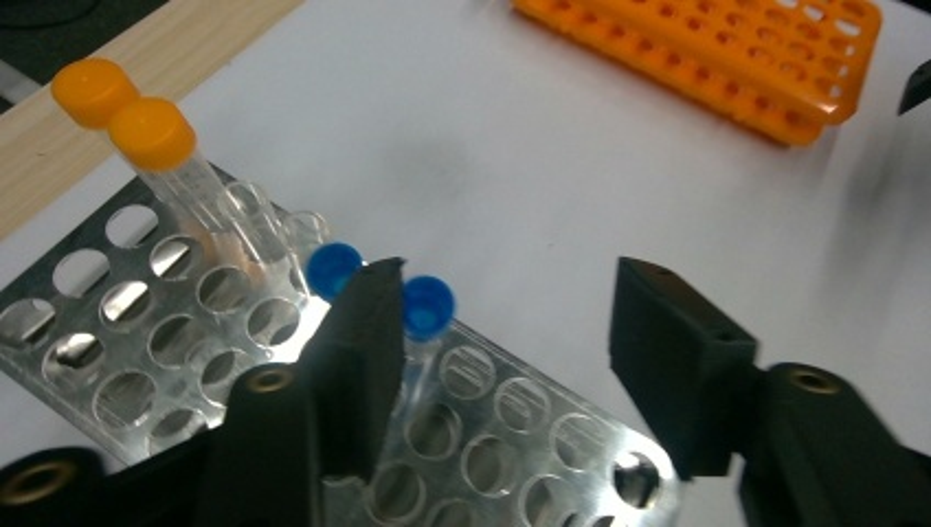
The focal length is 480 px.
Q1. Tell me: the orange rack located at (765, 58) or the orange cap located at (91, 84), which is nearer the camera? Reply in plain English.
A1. The orange cap sits closer.

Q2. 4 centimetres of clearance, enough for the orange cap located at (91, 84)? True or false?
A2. true

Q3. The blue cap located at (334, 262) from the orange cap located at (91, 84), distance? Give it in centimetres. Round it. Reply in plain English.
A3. roughly 10 centimetres

